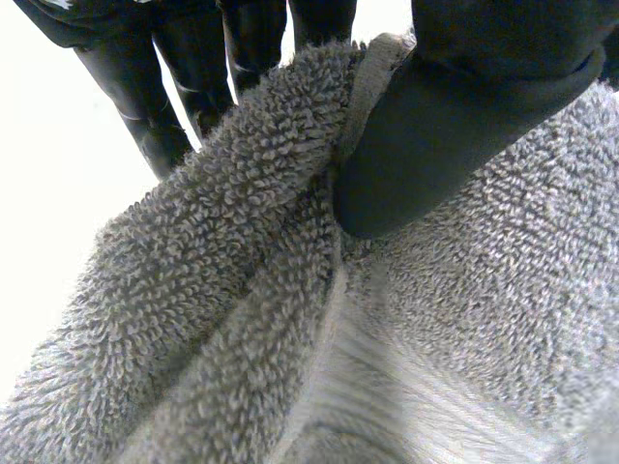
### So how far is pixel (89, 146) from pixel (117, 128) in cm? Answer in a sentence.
From pixel (89, 146) to pixel (117, 128) it is 5.6 cm.

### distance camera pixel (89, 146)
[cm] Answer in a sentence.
Pixel (89, 146) sits 63.3 cm from the camera.

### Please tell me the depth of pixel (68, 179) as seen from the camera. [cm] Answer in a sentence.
The camera is separated from pixel (68, 179) by 63.2 cm.

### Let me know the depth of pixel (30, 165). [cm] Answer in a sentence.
From the lens, pixel (30, 165) is about 61.6 cm away.

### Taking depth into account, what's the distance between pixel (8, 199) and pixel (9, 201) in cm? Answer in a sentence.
The direct distance between pixel (8, 199) and pixel (9, 201) works out to 1.1 cm.

